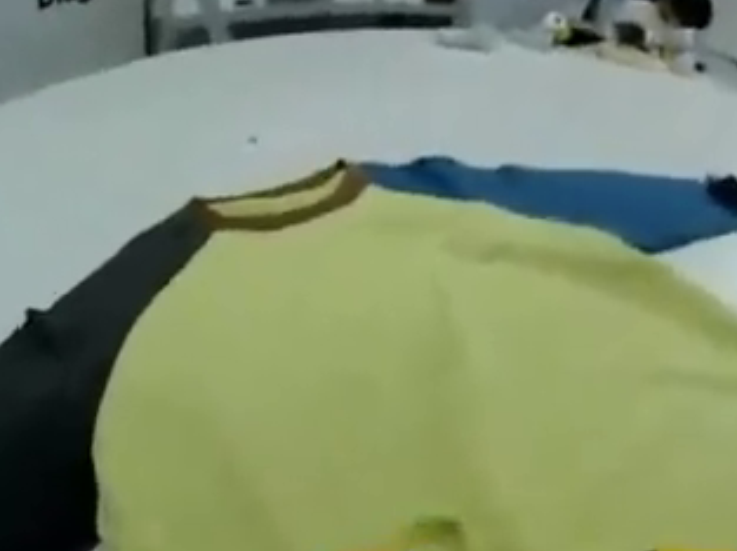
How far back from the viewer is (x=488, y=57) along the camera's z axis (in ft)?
2.915

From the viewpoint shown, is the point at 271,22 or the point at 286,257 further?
the point at 271,22

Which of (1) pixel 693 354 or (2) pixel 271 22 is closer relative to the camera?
(1) pixel 693 354

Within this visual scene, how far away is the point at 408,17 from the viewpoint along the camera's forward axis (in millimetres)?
2728

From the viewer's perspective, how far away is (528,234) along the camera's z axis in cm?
31.1

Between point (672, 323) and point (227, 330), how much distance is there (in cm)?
24.4

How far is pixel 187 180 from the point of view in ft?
1.260

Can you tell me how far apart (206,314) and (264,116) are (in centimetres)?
32.8

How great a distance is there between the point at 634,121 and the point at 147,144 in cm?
62.5

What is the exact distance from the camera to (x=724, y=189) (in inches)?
16.55

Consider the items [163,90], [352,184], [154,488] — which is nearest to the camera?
[154,488]

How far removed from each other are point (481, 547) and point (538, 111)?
555 mm

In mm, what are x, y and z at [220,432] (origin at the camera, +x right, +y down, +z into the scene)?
(-62, 58, 187)

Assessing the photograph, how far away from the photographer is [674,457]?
17.5 cm

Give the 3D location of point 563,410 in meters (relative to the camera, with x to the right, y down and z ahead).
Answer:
(0.084, 0.059, 0.201)

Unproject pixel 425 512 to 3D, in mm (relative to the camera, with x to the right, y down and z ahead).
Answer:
(17, 83, 163)

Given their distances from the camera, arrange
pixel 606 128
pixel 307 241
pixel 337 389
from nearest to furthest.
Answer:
pixel 337 389 → pixel 307 241 → pixel 606 128

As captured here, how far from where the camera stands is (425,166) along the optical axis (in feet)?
1.293

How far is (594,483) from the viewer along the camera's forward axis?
169mm

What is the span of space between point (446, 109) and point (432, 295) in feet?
1.185

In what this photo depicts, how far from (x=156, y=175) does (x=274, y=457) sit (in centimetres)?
30.0

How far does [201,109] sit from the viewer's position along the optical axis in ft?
1.768
